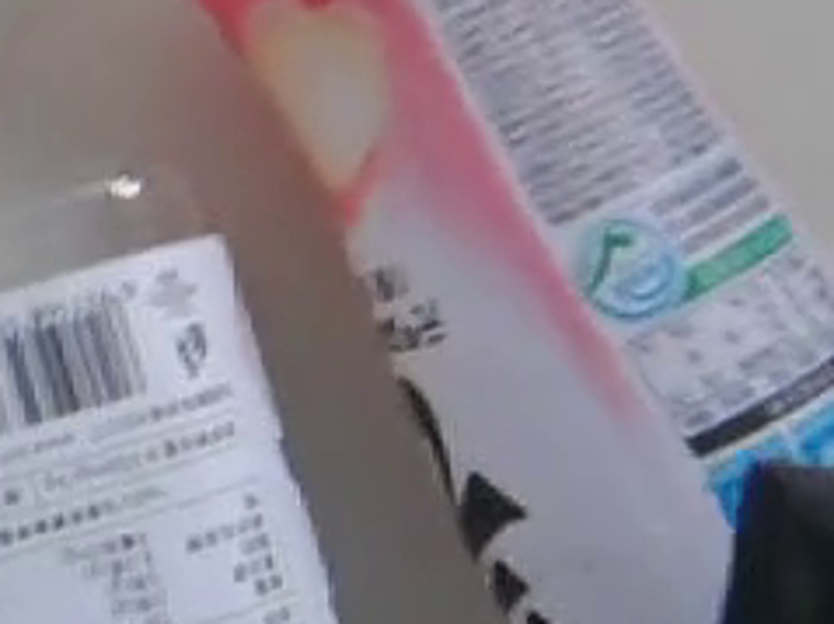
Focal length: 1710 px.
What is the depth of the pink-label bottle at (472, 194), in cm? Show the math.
Actual size ≈ 5.3 cm
Edge pixels: (354, 263), (686, 70)
Size in pixels = √((686 − 354)² + (263 − 70)²) = 384 px
Depth = focal length × actual size / size in pixels = 1710 × 5.3 / 384 = 23.6 cm
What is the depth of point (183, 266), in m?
0.226
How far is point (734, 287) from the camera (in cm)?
22.3
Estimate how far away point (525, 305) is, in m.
0.226
